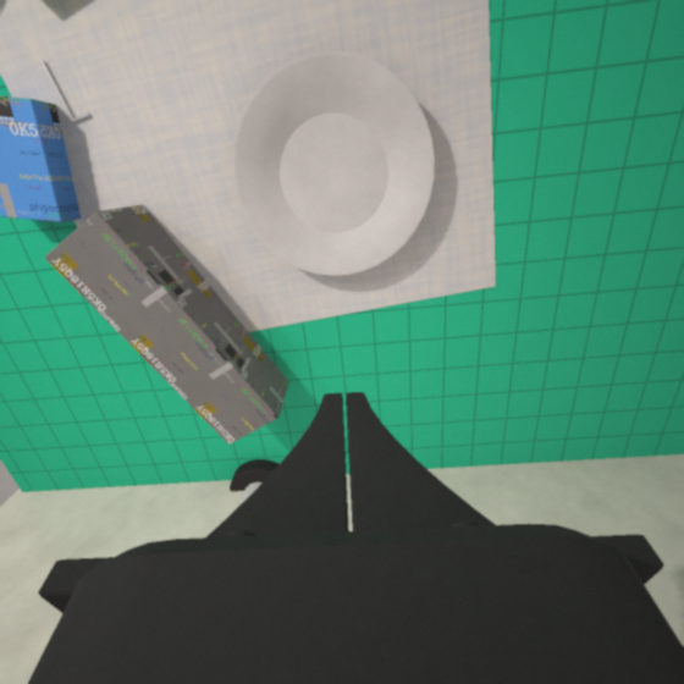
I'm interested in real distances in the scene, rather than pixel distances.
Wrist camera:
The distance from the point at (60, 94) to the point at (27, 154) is 0.06m.
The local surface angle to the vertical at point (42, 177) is 90°.
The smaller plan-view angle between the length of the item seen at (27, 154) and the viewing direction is 2°.
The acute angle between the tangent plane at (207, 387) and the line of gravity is 90°.
